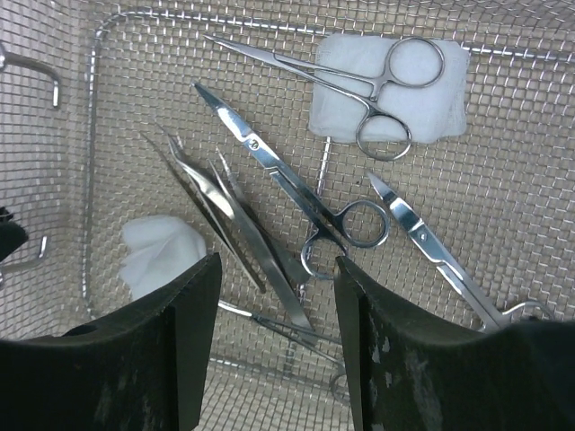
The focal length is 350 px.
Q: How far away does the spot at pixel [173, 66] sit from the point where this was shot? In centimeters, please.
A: Estimated at 21.1 cm.
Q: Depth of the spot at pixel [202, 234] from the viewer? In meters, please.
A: Depth: 0.226 m.
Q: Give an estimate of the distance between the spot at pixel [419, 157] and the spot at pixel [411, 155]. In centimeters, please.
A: Roughly 0.4 cm in a straight line.
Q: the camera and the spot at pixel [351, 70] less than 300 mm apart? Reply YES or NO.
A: YES.
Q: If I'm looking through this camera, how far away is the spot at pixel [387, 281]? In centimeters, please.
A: About 20.9 cm from the camera.
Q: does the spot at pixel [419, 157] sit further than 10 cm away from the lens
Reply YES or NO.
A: YES.
